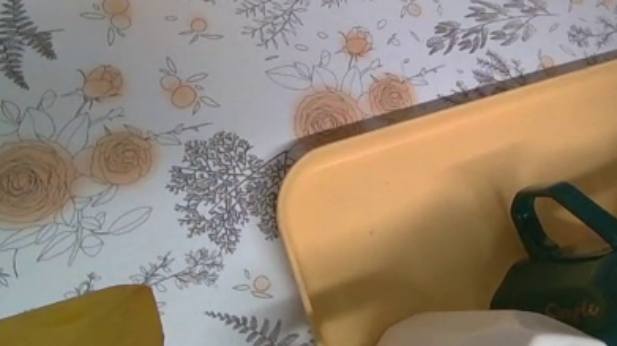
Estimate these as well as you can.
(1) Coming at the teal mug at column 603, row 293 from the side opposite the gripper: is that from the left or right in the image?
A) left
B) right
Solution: B)
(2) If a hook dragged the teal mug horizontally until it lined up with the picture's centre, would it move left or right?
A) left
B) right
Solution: A)
